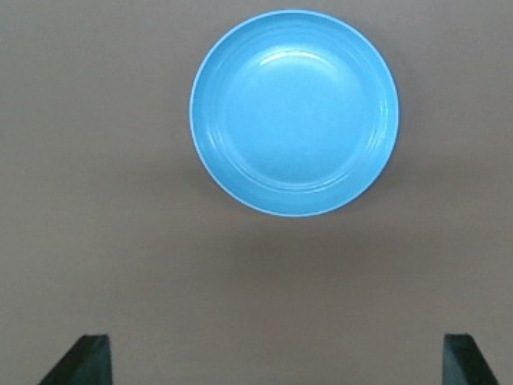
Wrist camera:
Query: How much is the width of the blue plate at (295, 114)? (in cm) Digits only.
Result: 19.7
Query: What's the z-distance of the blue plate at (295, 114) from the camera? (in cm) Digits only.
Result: 54.9
